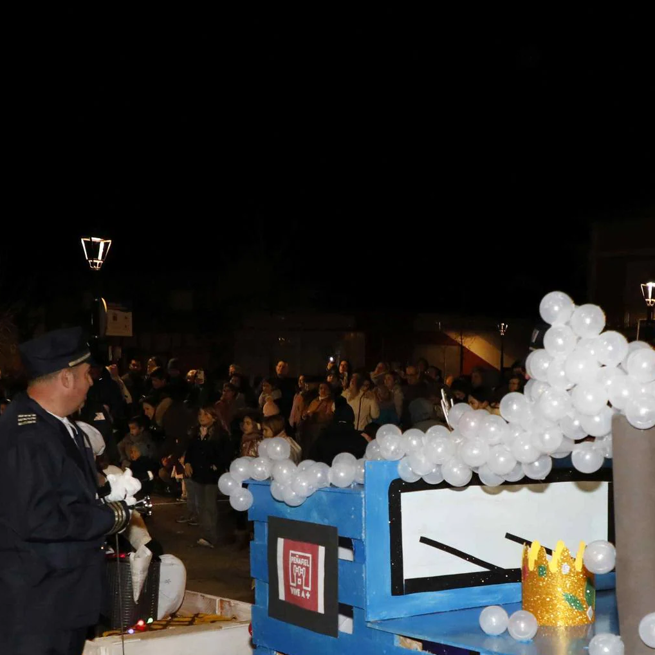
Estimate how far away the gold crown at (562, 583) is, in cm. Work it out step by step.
Edge pixels: (558, 540), (557, 626)
True size: about 27.3 cm
Size in pixels = sqrt((558 - 557)^2 + (626 - 540)^2) = 86 px
Focal length: about 1190 px
Distance from the camera = focal length * true size / size in pixels = 1190 * 27.3 / 86 = 377.8 cm
